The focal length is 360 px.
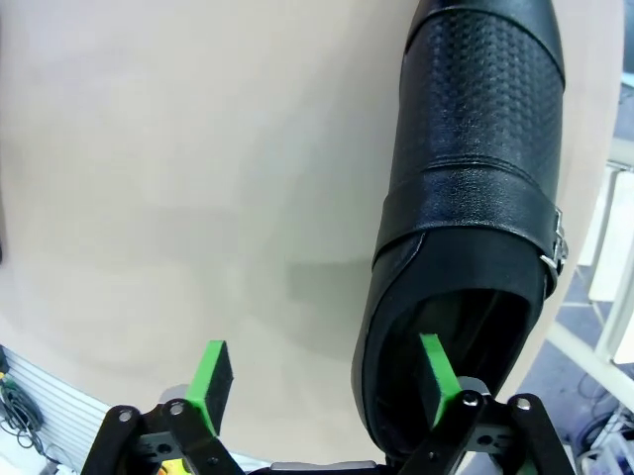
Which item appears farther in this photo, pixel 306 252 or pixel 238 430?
pixel 238 430

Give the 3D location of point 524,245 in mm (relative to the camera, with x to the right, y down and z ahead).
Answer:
(67, 0, 104)

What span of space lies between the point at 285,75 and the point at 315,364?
7.30 inches

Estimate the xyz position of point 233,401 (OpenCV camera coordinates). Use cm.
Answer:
(-6.8, 12.6, 26.7)

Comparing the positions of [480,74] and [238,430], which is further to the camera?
[238,430]

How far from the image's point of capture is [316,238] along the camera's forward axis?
0.687 feet

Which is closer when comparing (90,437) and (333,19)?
(333,19)

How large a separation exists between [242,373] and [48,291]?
0.198m

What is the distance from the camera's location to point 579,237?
0.601 ft

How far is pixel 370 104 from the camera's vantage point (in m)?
0.178

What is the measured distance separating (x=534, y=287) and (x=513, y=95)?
7.4 cm

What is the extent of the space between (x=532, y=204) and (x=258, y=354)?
20.2cm

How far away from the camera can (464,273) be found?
0.326 feet

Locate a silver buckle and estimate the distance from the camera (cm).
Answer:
(557, 243), 11.2 cm

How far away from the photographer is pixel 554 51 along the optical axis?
0.405 feet

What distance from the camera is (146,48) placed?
182mm

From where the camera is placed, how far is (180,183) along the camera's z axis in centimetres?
20.9

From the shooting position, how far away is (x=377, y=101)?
177 mm
